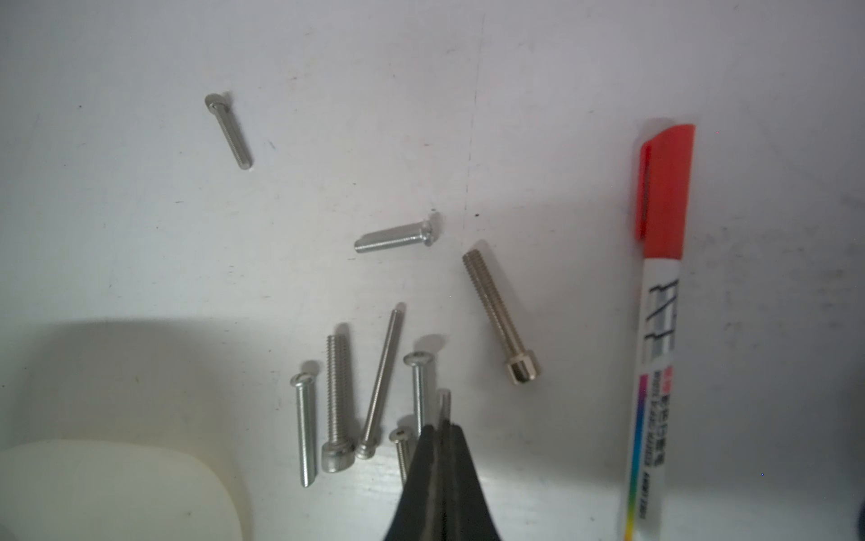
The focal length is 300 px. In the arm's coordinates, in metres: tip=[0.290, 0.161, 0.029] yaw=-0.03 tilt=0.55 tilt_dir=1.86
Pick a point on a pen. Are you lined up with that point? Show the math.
Pen: at (660, 304)
Going straight down, the gripper lands at: (445, 412)
Error right in the image ≈ 0.072 m
Error up in the image ≈ 0.040 m
Image right, in the arm's axes = (cos(yaw), sin(yaw)) = (cos(-0.03), sin(-0.03)) = (1.000, -0.030)
Image up, in the arm's axes = (-sin(yaw), cos(yaw)) = (0.030, 1.000)
Move = error right · image right + error up · image up = 0.072 · (1.000, -0.030) + 0.040 · (0.030, 1.000) = (0.073, 0.038) m
Target = tip + move = (0.290, 0.161) + (0.073, 0.038) = (0.363, 0.199) m
Distance to move = √(0.073² + 0.038²) = 0.082 m
Lined up (within 0.02 m)? 0.082 ≥ 0.02, so no
